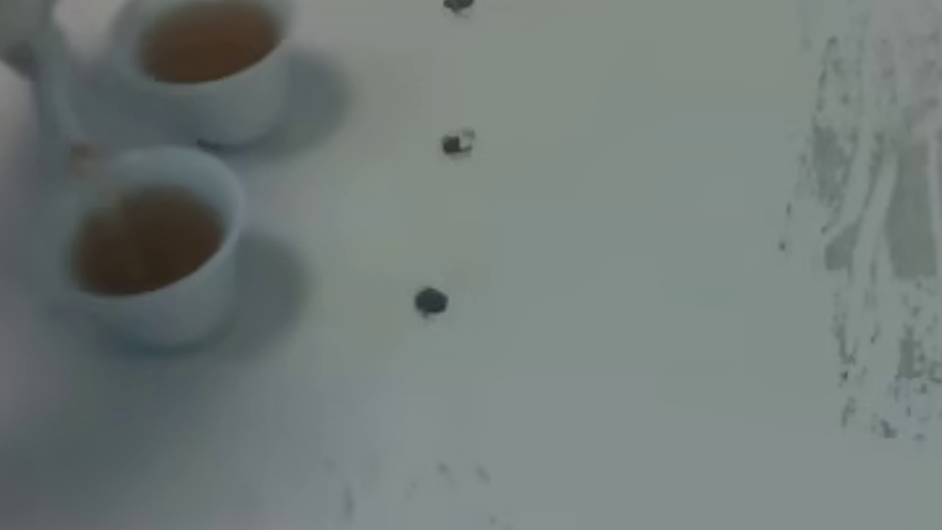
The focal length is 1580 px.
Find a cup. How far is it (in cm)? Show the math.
Pixel: (200, 38)
Opposite edges: (114, 56), (287, 56)
Span in the image = 287 - 114 = 173 px
Physical span ≈ 5.3 cm
Distance from the camera = focal length * physical span / span in the image = 1580 * 5.3 / 173 = 48.4 cm
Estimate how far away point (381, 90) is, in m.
0.543
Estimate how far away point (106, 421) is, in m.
0.459
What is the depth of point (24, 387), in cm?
46.8
